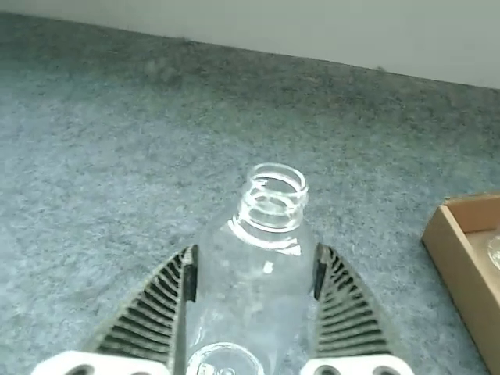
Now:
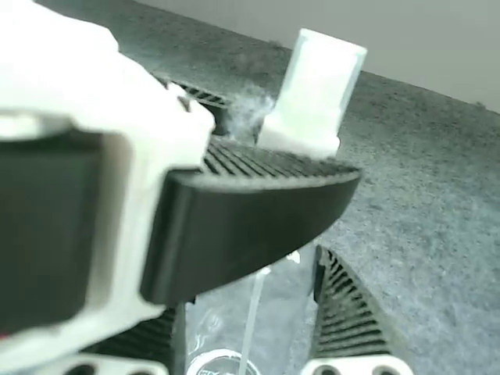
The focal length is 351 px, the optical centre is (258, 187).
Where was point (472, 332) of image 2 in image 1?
[379, 294]
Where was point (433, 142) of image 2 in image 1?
[340, 119]
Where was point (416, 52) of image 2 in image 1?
[316, 30]
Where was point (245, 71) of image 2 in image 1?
[158, 79]
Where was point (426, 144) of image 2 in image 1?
[335, 122]
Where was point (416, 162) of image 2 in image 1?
[327, 143]
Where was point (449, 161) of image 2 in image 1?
[355, 135]
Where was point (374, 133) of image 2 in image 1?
[288, 121]
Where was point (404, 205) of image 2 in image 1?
[318, 189]
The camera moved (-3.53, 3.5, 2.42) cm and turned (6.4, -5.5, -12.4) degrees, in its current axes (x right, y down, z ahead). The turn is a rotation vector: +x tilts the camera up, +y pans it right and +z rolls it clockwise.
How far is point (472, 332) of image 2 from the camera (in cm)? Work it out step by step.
Same point in image 1: (379, 294)
Lens distortion: small
Without the rotation = (379, 294) rotated by (-6.4, 5.5, 12.4) degrees = (392, 373)
Shift in x = 392 - 472 = -80 px
Pixels from centre = 392 - 258 = 134 px
Depth = (focal length * move right - pixels from centre * move ahead) / shift = (351 * (-3.53) - 134 * 2.42) / (-80) = (-1239.03 - 324.28) / (-80) = -1563.31 / (-80) = 19.5 cm
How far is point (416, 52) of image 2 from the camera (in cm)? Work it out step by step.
Same point in image 1: (316, 30)
Lens distortion: small
Without the rotation = (316, 30) rotated by (-6.4, 5.5, 12.4) degrees = (376, 91)
Shift in x = 376 - 416 = -40 px
Pixels from centre = 376 - 258 = 118 px
Depth = (focal length * move right - pixels from centre * move ahead) / shift = (351 * (-3.53) - 118 * 2.42) / (-40) = (-1239.03 - 285.56) / (-40) = -1524.59 / (-40) = 38.1 cm
